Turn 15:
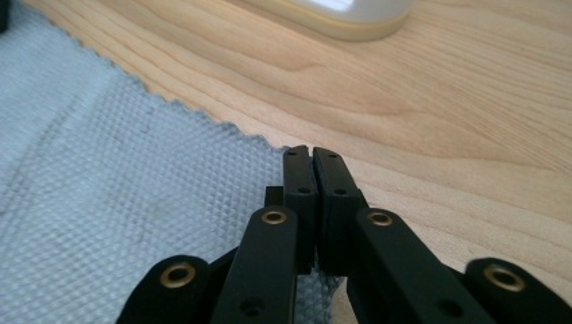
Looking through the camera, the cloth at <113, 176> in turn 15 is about 117 mm away.
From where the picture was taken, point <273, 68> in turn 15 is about 148 mm away.
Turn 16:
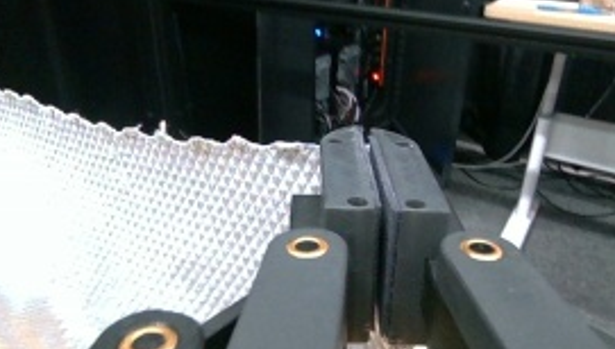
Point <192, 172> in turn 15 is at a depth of 99 mm.
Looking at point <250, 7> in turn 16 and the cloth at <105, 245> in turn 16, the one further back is point <250, 7> in turn 16.
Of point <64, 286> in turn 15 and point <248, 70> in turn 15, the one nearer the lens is point <64, 286> in turn 15.
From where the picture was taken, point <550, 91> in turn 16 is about 1358 mm away.
